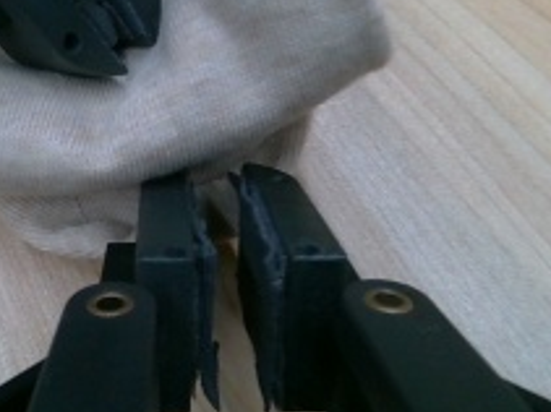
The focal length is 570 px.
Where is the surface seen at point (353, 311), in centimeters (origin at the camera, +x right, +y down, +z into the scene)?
(0.8, 1.1, 6.4)

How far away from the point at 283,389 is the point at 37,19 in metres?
0.063

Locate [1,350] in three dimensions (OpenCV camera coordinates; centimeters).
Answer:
(-5.3, 2.9, 10.5)

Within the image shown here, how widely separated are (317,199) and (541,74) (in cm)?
5.9

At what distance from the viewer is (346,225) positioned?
0.395 ft

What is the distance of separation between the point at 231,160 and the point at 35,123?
0.030 meters

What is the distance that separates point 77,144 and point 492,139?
0.091 m

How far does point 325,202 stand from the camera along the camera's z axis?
0.122 metres

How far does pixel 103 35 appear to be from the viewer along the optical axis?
0.089m

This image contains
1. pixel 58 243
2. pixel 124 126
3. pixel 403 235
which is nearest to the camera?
pixel 124 126

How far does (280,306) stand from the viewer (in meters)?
0.069

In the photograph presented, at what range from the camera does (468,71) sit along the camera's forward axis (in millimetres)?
136

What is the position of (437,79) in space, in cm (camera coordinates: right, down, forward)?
(3.5, -2.9, 13.4)

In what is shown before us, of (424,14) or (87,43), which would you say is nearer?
(87,43)

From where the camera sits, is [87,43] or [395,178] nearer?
[87,43]

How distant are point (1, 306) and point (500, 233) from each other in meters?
0.101

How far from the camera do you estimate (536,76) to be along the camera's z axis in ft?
0.448

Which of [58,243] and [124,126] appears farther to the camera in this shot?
[58,243]

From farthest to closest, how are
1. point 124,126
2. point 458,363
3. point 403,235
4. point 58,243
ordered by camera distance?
point 403,235
point 58,243
point 124,126
point 458,363

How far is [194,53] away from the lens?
3.10 inches

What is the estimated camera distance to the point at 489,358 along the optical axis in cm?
11.5

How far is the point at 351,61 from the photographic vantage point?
78mm
